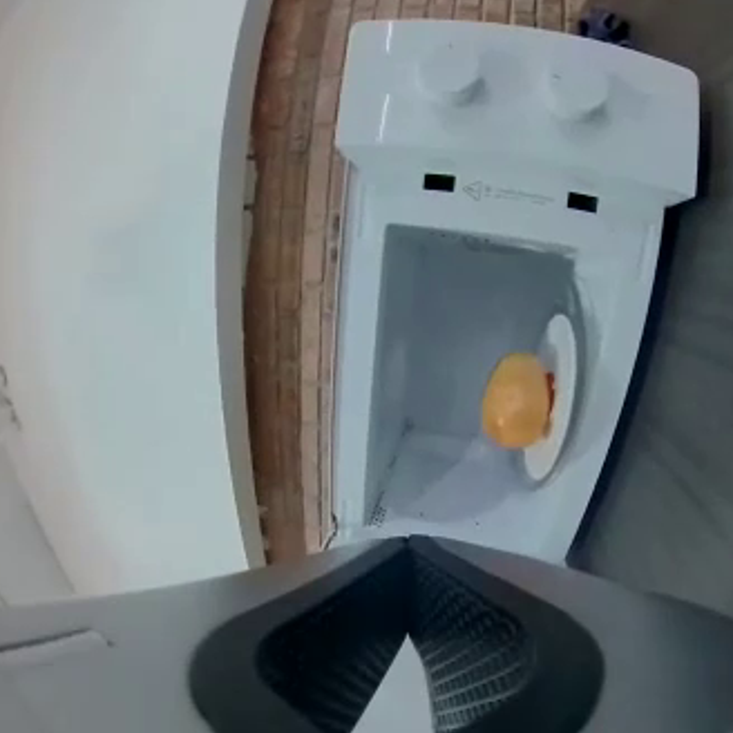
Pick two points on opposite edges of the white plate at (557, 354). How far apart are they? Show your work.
Real size ≈ 15.0 cm
Edges: (540, 482), (565, 318)
Size in pixels = sqrt((565 - 540)^2 + (482 - 318)^2) = 166 px
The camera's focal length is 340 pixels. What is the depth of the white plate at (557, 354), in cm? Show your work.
Distance from the camera = focal length * real size / size in pixels = 340 * 15.0 / 166 = 30.7 cm
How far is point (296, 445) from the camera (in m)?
0.90
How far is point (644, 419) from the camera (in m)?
0.24
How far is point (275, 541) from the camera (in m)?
1.05
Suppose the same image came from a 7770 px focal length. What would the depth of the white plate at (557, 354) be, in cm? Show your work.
Distance from the camera = focal length * real size / size in pixels = 7770 * 15.0 / 166 = 702.1 cm
